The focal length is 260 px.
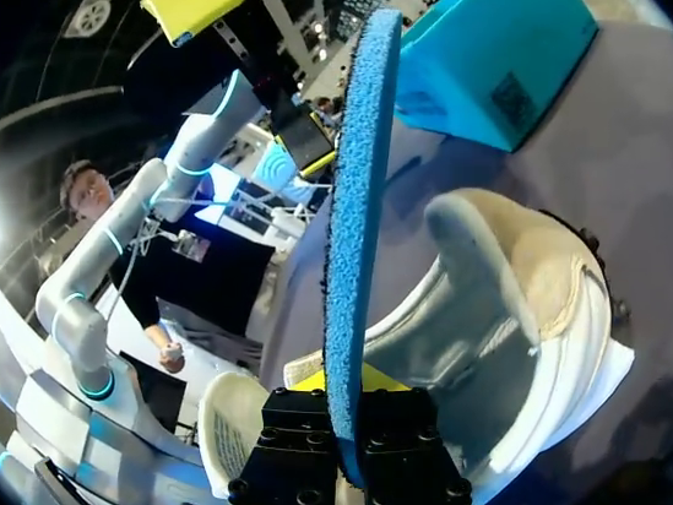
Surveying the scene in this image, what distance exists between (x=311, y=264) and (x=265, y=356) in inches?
10.63

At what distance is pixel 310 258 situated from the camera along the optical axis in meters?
0.66

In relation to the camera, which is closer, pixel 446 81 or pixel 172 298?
pixel 446 81

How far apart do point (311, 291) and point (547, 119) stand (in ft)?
1.62

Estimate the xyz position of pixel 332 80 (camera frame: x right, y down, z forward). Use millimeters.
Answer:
(-166, -4644, 5834)

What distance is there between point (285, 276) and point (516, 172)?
29.54 inches

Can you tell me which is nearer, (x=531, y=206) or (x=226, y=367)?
(x=531, y=206)

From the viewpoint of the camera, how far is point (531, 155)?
0.18 metres

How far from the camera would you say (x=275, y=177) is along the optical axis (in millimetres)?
3142

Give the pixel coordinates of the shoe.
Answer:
[519, 300]

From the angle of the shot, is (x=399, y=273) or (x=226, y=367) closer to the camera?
(x=399, y=273)

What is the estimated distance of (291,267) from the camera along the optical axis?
81.3cm

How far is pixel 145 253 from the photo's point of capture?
716 millimetres

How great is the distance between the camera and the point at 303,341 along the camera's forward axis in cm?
43.4

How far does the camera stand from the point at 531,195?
0.535 ft

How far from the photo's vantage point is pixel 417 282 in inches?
9.71

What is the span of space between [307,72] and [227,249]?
6963 millimetres

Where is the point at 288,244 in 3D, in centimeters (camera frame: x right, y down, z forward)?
(-93.0, -16.0, 497.0)
